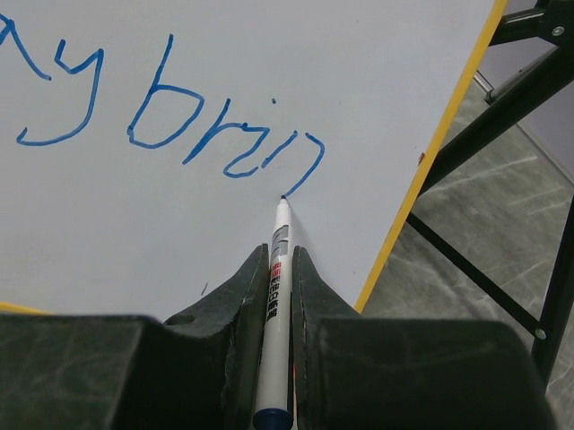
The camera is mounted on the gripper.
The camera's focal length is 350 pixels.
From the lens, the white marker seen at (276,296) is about 4.6 in away.
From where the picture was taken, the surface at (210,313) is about 3.2 in away.
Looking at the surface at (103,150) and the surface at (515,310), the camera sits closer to the surface at (103,150).
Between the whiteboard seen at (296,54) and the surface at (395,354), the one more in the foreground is the surface at (395,354).
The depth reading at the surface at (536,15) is 6.4 in.
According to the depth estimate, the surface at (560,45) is 6.6 in from the camera.
